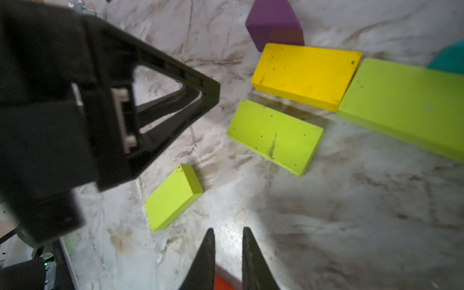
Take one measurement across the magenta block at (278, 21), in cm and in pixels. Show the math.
Physical size ≈ 3.5 cm
Edge pixels: (246, 27), (297, 19)
Apparent size = sqrt((297 - 246)^2 + (27 - 19)^2) = 52 px
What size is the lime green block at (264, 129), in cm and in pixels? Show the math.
Physical size ≈ 5.9 cm
Edge pixels: (234, 115), (313, 153)
Apparent size = sqrt((313 - 234)^2 + (153 - 115)^2) = 88 px
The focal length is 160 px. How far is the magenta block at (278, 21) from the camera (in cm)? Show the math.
Depth = focal length * physical size / apparent size = 160 * 3.5 / 52 = 10.8 cm
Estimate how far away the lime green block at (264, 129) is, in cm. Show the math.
Depth = focal length * physical size / apparent size = 160 * 5.9 / 88 = 10.7 cm
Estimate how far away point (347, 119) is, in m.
0.095
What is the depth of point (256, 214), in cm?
11.9
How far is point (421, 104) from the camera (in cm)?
7.4
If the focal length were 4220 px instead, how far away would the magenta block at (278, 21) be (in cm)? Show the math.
Depth = focal length * physical size / apparent size = 4220 * 3.5 / 52 = 284.0 cm
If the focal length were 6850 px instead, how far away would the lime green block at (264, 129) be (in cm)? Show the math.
Depth = focal length * physical size / apparent size = 6850 * 5.9 / 88 = 459.3 cm
